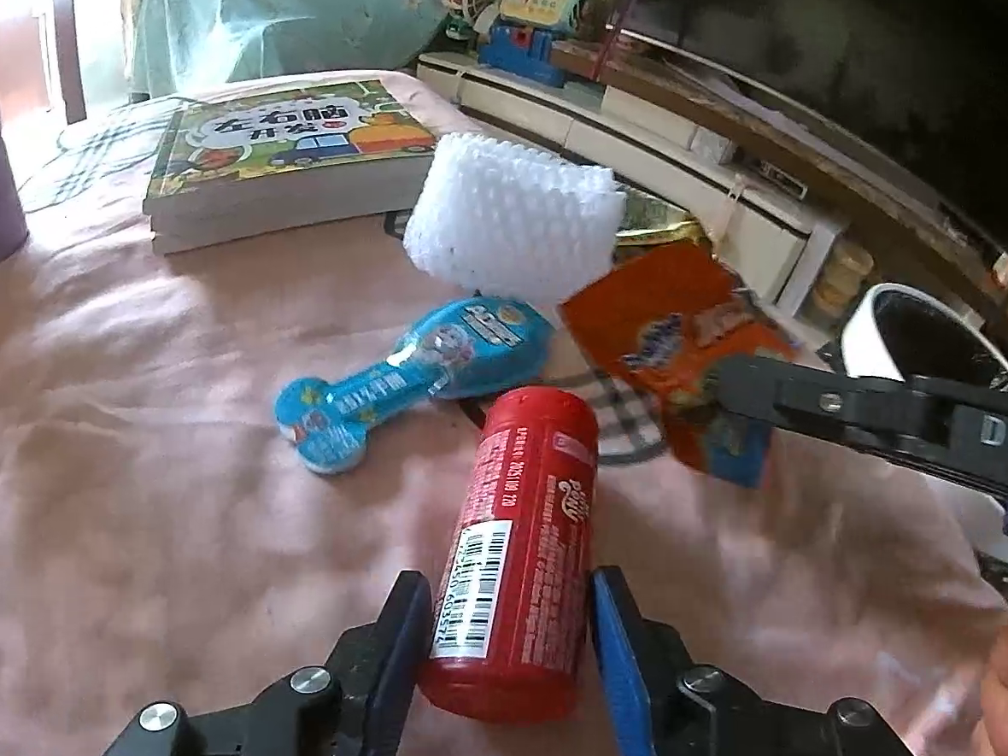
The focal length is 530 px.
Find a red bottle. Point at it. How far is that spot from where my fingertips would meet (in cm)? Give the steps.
Where the fingertips would meet: pixel (504, 585), depth: about 13.1 cm
Red bottle: pixel (522, 537), depth: about 11.6 cm
Forward = object depth - fingertip depth = 11.6 - 13.1 = -1.5 cm
Right of the fingertips: about 0.4 cm
Down from the fingertips: about -1.5 cm
Total distance = sqrt(forward^2 + right^2 + down^2) = sqrt((-1.5)^2 + 0.4^2 + (-1.5)^2) = 2.2 cm
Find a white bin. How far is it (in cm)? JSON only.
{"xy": [915, 332], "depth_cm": 28.4}
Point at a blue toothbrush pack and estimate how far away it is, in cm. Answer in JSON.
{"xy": [402, 375], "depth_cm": 16.9}
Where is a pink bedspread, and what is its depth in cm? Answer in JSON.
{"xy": [103, 529], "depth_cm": 12.4}
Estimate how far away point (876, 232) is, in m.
0.74
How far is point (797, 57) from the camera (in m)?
0.78
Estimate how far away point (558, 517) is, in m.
0.12
